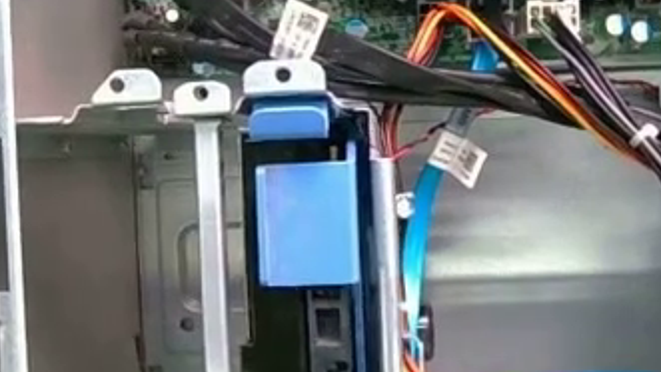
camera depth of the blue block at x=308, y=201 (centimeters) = 16.9
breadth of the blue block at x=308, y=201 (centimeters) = 2.2
